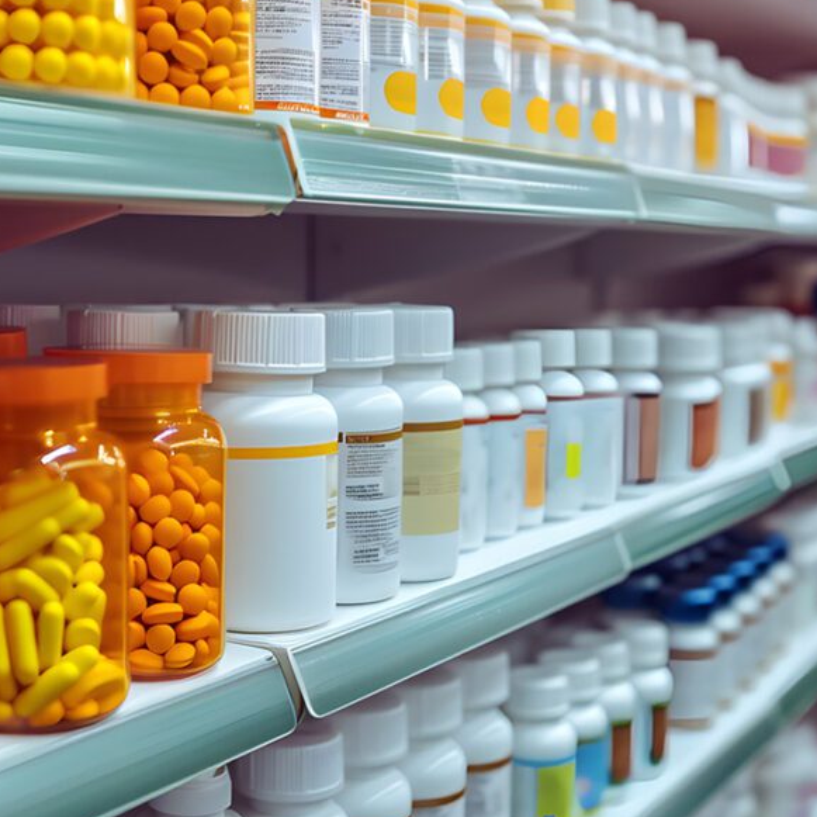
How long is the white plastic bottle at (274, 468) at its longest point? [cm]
approximately 12.0cm
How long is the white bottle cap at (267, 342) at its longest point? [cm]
approximately 4.3cm
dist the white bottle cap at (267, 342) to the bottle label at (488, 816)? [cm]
approximately 32.0cm
